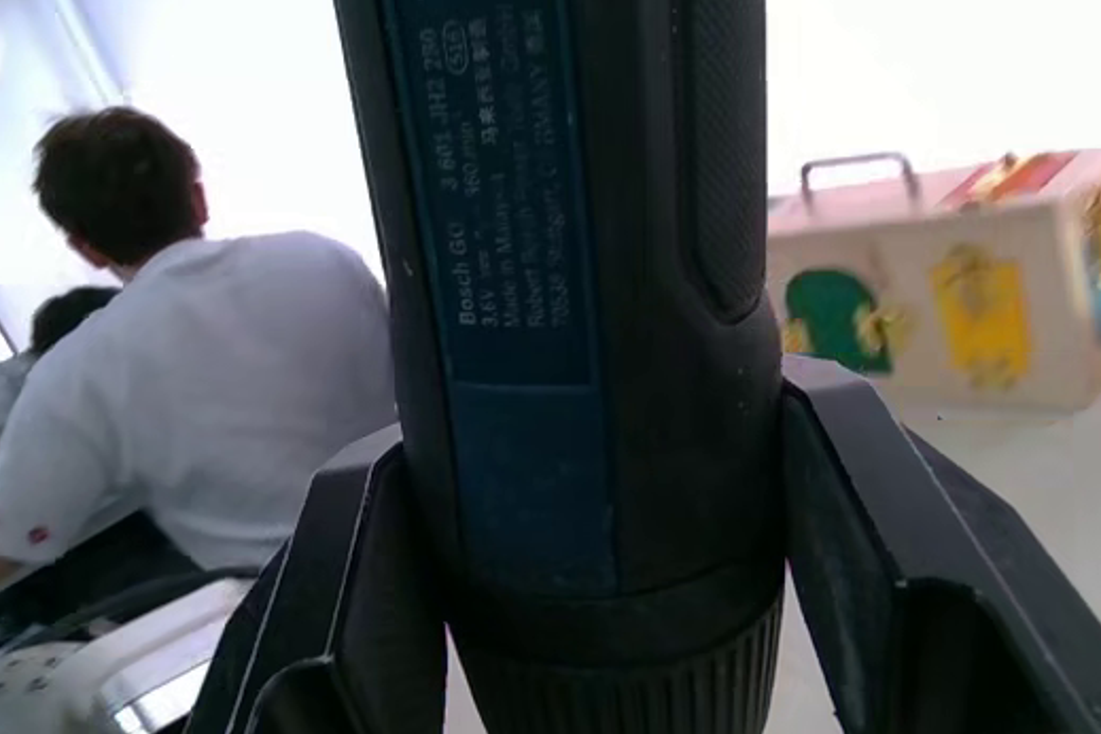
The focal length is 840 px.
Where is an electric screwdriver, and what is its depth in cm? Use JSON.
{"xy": [556, 35], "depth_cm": 5.8}
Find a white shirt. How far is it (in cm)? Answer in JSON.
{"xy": [198, 402], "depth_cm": 100.0}
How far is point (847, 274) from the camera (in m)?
0.559
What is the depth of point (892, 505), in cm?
6.4
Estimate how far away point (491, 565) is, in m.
0.076
